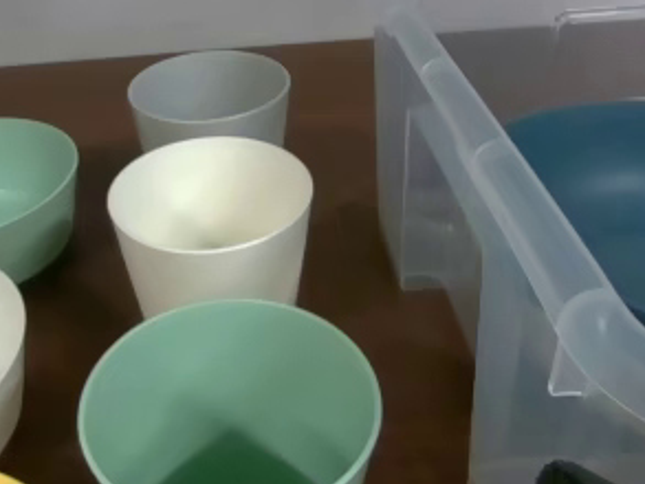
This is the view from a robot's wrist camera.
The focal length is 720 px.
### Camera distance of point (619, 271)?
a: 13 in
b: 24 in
a

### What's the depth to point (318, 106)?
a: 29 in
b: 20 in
b

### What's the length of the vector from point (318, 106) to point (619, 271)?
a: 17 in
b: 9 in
b

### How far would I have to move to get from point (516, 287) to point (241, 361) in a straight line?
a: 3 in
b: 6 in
a

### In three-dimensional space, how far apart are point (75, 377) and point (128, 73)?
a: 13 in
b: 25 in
a

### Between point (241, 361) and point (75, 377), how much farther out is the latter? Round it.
3 in

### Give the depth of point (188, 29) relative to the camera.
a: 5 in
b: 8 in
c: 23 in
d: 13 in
c

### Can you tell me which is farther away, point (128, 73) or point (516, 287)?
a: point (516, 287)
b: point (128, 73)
b

